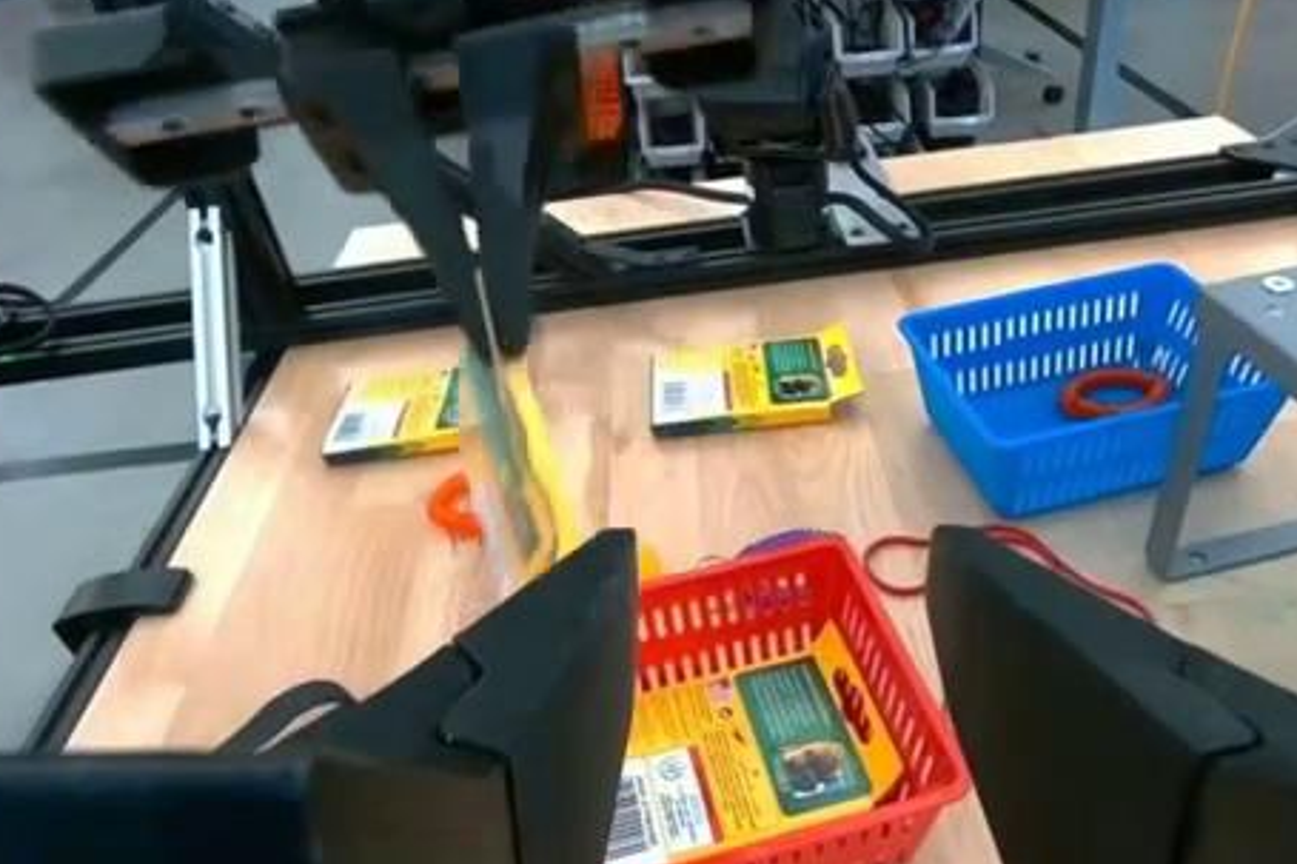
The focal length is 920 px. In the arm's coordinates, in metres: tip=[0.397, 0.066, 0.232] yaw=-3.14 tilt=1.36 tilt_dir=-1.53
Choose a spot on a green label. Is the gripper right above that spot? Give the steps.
Green label: at (813, 771)
Spot straight below the gripper: below the picture
Error right in the picture ≈ -0.002 m
Error up in the picture ≈ 0.121 m
Picture right, in the arm's axes = (cos(yaw), sin(yaw)) = (cos(-3.14), sin(-3.14)) = (-1.000, -0.002)
Picture up, in the arm's axes = (-sin(yaw), cos(yaw)) = (0.002, -1.000)
Move = error right × picture right + error up × picture up = -0.002 × (-1.000, -0.002) + 0.121 × (0.002, -1.000) = (0.002, -0.121) m
Goal = tip + move = (0.397, 0.066) + (0.002, -0.121) = (0.399, -0.055) m
Distance to move = √(0.002² + (-0.121)²) = 0.121 m
Lined up (within 0.02 m)? 0.121 ≥ 0.02, so no
